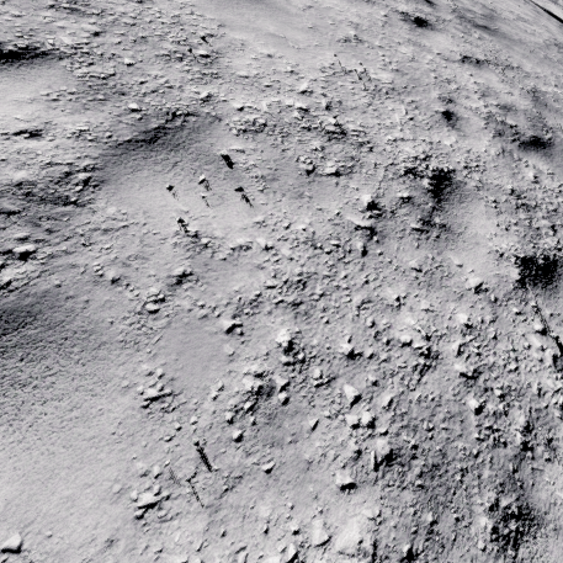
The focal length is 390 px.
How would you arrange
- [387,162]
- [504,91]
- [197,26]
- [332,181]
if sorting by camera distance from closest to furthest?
[332,181] < [387,162] < [197,26] < [504,91]

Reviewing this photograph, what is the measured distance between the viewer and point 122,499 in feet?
4.92

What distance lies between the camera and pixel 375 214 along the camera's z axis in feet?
8.94

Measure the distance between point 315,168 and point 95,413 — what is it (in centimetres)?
202

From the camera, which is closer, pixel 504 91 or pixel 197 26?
pixel 197 26

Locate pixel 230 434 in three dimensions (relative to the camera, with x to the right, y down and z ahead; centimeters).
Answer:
(-20, 62, 171)

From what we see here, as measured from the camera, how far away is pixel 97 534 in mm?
1434

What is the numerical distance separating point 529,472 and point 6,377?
2434 millimetres

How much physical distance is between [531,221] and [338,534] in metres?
3.08

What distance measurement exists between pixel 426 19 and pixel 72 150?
241 inches

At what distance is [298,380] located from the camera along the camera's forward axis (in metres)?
1.92

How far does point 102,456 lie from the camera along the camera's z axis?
5.08ft

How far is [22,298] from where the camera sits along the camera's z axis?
1.78 meters

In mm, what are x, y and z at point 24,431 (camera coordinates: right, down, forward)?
(-905, 526, 1534)

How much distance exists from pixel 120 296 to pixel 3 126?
4.15ft

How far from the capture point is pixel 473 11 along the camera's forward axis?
738 centimetres

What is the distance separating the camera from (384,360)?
2.12 m

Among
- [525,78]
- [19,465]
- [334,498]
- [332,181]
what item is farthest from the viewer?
[525,78]

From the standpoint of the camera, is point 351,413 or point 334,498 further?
point 351,413

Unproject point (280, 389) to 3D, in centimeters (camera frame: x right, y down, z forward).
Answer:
(0, 49, 187)

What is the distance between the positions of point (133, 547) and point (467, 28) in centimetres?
824

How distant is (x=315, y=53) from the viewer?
3794 millimetres

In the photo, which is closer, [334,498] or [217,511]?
[217,511]
